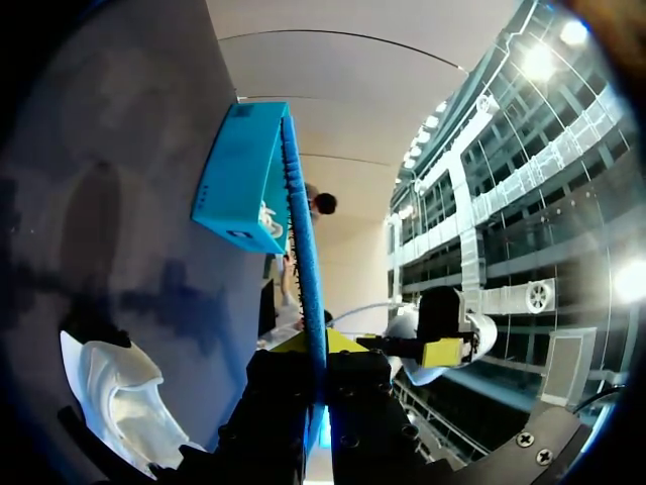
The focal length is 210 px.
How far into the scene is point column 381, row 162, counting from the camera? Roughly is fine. 231 cm.
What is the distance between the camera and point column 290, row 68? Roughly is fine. 122 cm.
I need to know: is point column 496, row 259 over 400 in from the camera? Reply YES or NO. NO.
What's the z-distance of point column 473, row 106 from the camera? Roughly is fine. 415 cm.
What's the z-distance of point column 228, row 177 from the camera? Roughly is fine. 36 cm.
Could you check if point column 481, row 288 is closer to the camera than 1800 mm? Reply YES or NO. NO.
